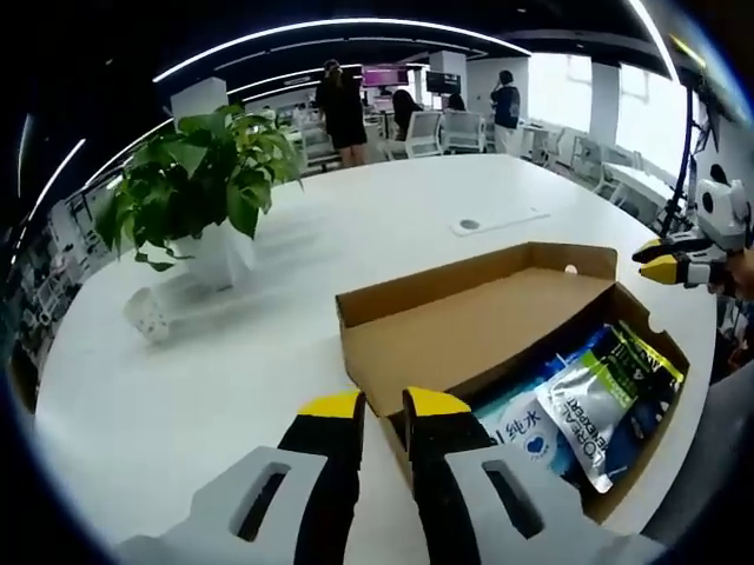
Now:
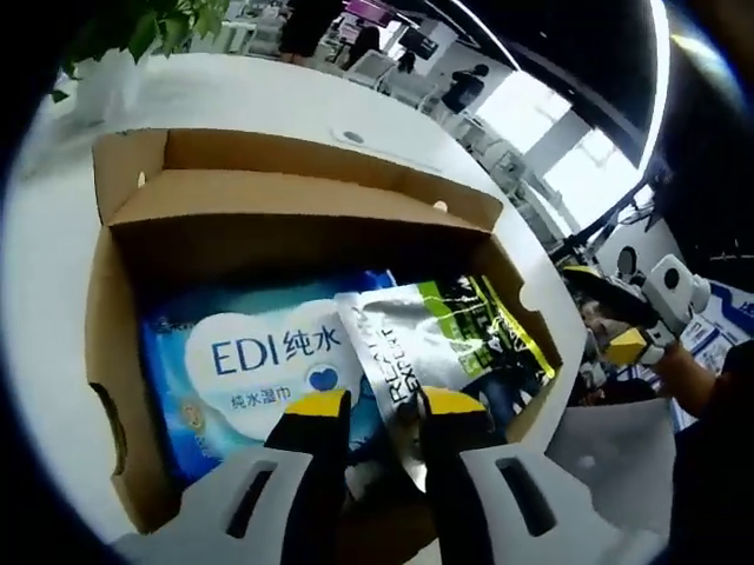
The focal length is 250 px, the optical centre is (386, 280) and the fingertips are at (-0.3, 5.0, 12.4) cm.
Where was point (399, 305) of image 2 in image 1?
[573, 379]
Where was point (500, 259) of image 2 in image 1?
[628, 301]
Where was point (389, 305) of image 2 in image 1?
[567, 382]
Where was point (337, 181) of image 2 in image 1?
[484, 286]
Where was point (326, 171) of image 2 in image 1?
[473, 281]
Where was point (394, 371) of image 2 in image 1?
[578, 424]
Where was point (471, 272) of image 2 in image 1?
[611, 321]
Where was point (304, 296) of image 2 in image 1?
[510, 395]
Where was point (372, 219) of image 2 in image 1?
[543, 337]
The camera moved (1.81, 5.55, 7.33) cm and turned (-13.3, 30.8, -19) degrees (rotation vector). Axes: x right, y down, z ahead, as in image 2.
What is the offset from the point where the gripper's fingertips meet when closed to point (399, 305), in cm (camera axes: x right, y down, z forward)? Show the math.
Same point in image 1: (573, 379)
Lens distortion: too large to triangulate
Estimated depth ≈ 15.5 cm
Right of the camera = (x - centre x) * depth / focal length = (399 - 386) * 15.5 / 250 = 0.8 cm
Down from the camera = (y - centre y) * depth / focal length = (305 - 280) * 15.5 / 250 = 1.6 cm
Offset = (right, down, depth) - fingertips = (0.8, 1.6, 15.5) - (-0.3, 5.0, 12.4) = (1.1, -3.4, 3.1) cm
Between the fingers? no
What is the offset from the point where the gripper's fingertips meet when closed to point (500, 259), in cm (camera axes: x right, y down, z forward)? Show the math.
Same point in image 1: (628, 301)
Lens distortion: too large to triangulate
Estimated depth ≈ 22.6 cm
Right of the camera ≈ 11.2 cm
Down from the camera ≈ -2.1 cm
Offset = (right, down, depth) - fingertips = (11.2, -2.1, 22.6) - (-0.3, 5.0, 12.4) = (11.5, -7.1, 10.2) cm
Between the fingers? no
